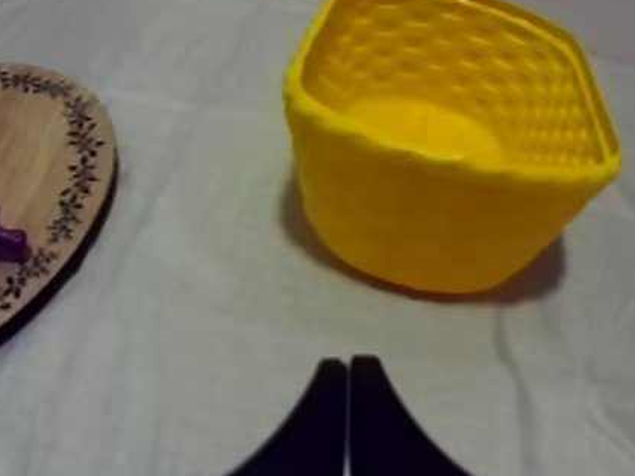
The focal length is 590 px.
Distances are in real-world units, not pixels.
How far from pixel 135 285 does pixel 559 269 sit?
0.259 m

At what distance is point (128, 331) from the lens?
29.3cm

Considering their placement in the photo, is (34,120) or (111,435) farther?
(34,120)

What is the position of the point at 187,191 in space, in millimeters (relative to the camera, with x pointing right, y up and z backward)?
(-83, 29, -368)

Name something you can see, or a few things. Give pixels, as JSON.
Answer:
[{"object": "empty yellow basket", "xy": [452, 152]}]

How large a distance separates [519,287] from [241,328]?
167 millimetres

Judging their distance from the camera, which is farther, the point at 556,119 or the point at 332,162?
the point at 556,119

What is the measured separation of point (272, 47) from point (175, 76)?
0.097 meters

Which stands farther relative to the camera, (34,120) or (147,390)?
(34,120)

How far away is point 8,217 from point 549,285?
13.36 inches

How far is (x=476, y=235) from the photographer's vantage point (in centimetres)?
28.4

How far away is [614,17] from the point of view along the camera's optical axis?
1.860 ft

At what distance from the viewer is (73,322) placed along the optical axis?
0.957ft

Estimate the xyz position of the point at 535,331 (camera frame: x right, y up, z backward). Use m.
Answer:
(0.125, -0.054, -0.321)

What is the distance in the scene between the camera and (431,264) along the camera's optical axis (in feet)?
1.003

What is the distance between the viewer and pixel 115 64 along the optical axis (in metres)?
0.463

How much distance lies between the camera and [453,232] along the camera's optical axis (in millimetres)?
284

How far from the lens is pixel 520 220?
27.4 centimetres
